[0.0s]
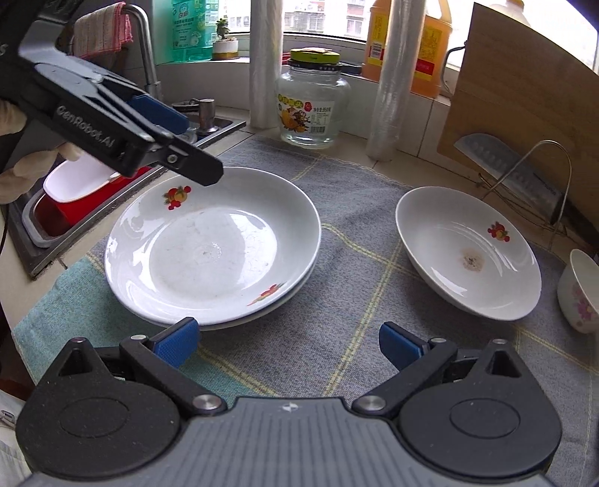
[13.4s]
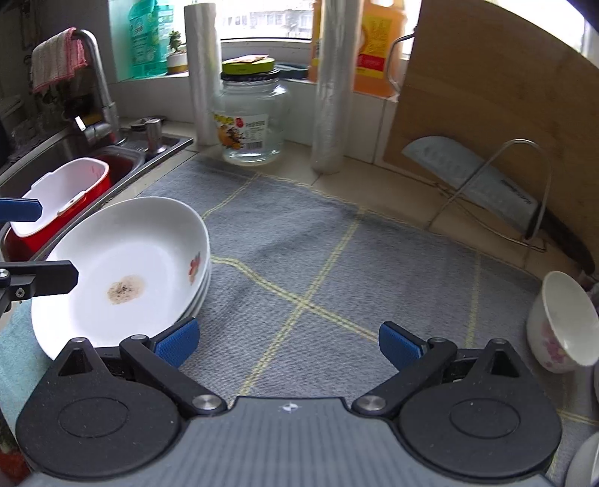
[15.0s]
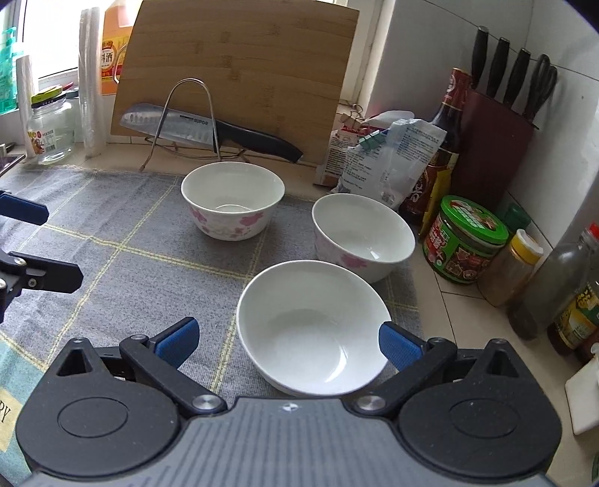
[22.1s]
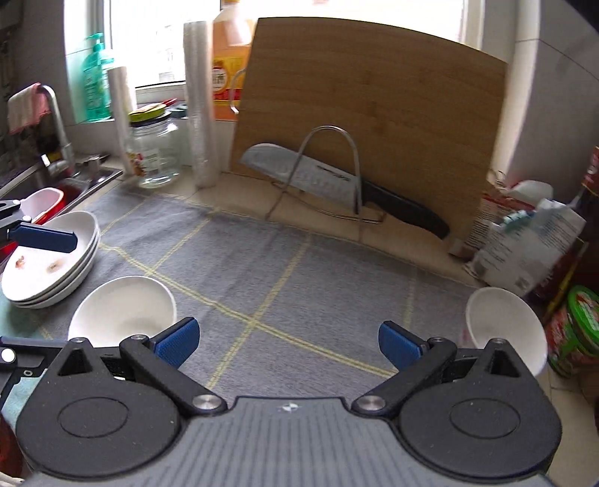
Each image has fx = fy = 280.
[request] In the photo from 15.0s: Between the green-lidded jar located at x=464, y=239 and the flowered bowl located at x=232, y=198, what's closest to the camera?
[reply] It looks like the green-lidded jar is nearer.
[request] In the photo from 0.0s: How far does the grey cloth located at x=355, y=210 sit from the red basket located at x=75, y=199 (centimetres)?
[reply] Roughly 35.5 cm.
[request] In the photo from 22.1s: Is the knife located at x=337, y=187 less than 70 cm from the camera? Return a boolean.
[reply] True
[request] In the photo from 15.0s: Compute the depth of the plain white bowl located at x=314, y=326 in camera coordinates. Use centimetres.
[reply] Its depth is about 22.4 cm.
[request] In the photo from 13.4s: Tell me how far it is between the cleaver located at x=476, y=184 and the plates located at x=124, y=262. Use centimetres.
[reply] Around 37.9 cm.
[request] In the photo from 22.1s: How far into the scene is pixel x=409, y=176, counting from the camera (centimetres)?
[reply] It's 30.9 cm away.
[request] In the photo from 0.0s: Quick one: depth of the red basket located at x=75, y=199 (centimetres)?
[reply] Looks like 28.2 cm.
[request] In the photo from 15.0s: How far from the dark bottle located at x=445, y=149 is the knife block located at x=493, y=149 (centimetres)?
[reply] Looks like 8.8 cm.
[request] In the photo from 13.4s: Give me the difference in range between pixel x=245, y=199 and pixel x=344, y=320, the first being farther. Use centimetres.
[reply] I'd say 10.4 cm.
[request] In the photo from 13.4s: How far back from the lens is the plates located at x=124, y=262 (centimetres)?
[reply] It's 23.8 cm away.
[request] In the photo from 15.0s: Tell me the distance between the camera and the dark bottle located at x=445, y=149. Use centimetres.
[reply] That's 31.0 cm.
